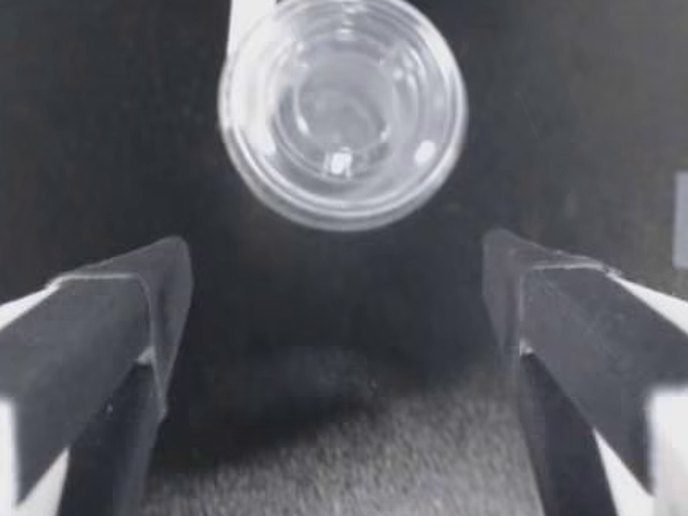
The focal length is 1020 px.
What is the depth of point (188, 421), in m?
0.21
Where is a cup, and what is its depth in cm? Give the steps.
Position in the image: (344, 107)
Edges: (263, 16), (423, 203)
Size in pixels = sqrt((423 - 263)^2 + (203 - 16)^2) = 246 px
Physical size ≈ 5.2 cm
Depth = focal length * physical size / size in pixels = 1020 * 5.2 / 246 = 21.6 cm
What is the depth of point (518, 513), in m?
0.21
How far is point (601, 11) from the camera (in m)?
0.23
